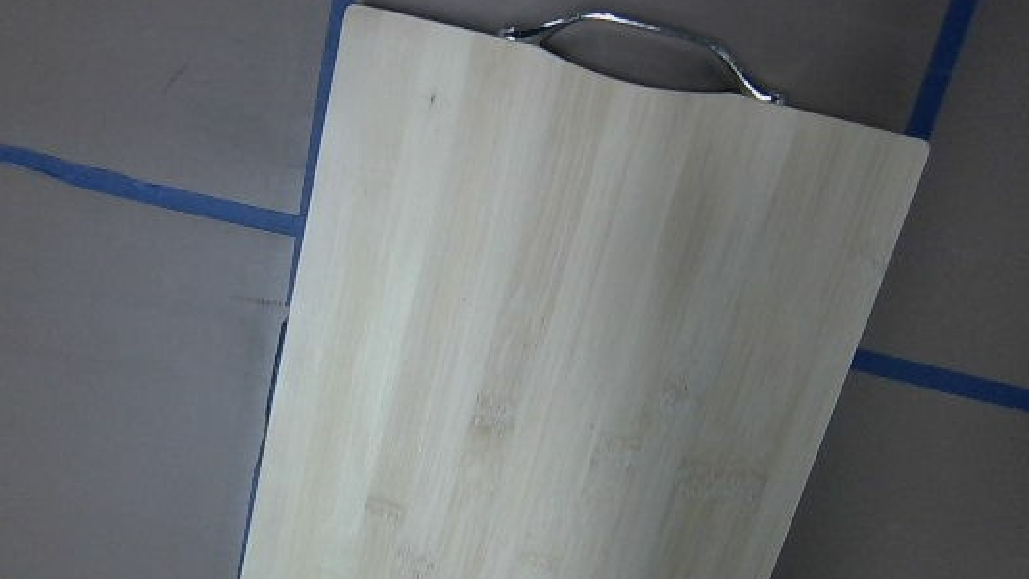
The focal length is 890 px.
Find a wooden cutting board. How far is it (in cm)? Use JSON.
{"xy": [581, 304], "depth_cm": 38.6}
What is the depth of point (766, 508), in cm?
40.0
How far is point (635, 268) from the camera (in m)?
0.38
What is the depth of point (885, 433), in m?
0.40
